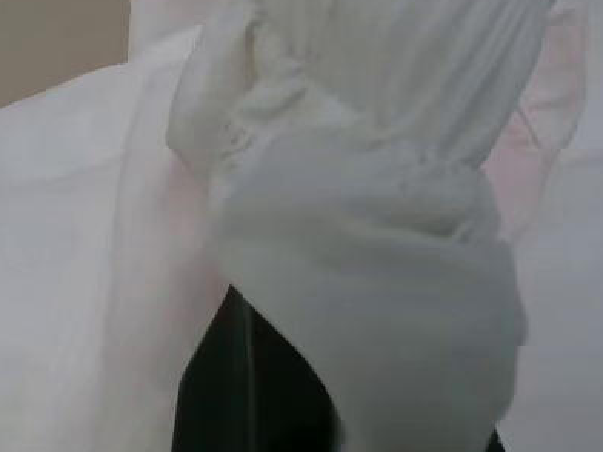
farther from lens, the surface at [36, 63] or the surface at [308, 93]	surface at [36, 63]
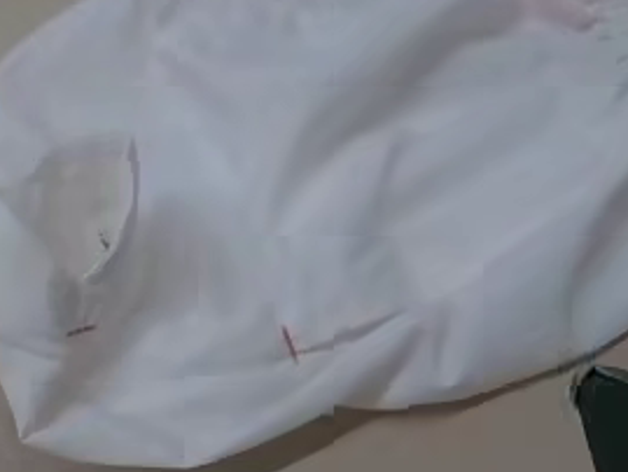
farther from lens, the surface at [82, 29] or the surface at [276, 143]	surface at [82, 29]
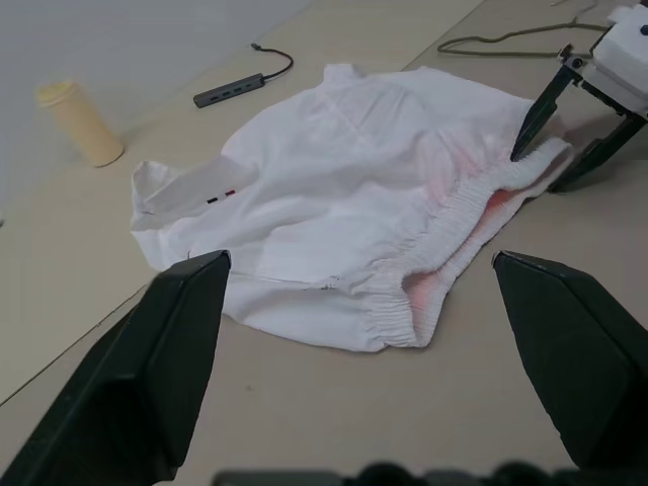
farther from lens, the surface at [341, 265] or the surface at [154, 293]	surface at [341, 265]
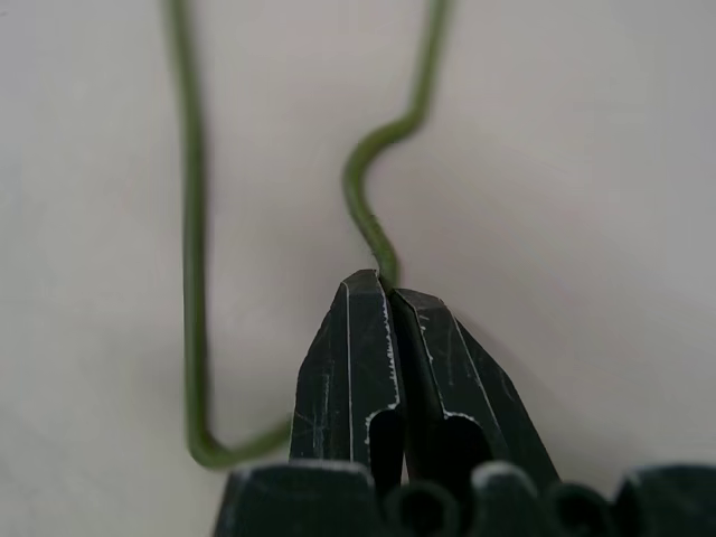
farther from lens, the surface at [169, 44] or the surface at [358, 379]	surface at [169, 44]
